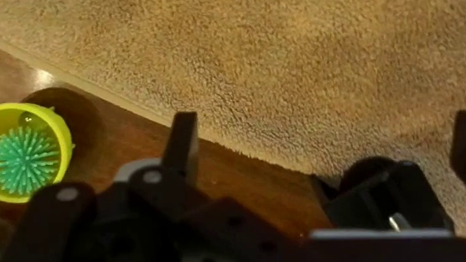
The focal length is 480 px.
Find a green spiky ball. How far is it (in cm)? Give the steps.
Position in the image: (23, 151)
Endpoints: (7, 192), (38, 131)
Size in pixels = √((38 − 7)² + (192 − 131)²) = 68 px
True size ≈ 3.8 cm
Distance = focal length × true size ÷ size in pixels = 480 × 3.8 ÷ 68 = 26.8 cm
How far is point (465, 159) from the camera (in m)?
0.151
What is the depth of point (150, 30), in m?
0.288
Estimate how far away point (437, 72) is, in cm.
29.5
